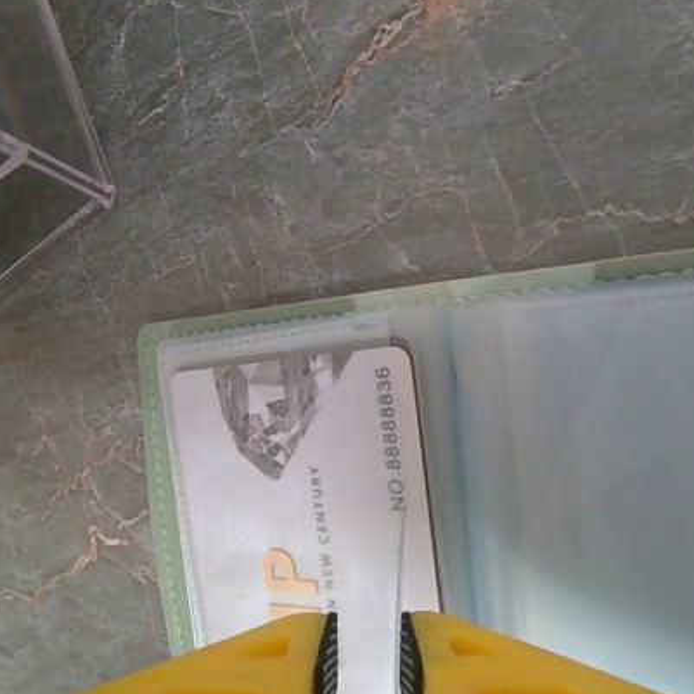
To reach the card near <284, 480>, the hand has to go left.
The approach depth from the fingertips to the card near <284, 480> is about 3.8cm.
